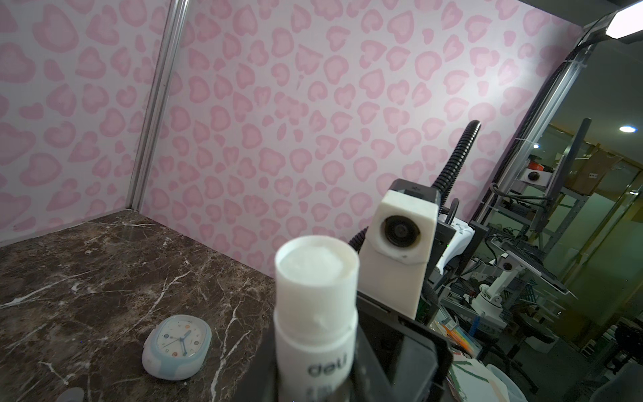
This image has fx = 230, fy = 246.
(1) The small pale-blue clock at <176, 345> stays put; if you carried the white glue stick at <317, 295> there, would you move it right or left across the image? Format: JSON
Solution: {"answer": "left"}
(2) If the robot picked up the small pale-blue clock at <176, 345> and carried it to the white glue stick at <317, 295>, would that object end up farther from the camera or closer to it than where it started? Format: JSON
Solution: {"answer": "closer"}
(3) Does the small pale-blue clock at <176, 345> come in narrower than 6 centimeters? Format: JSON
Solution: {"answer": false}
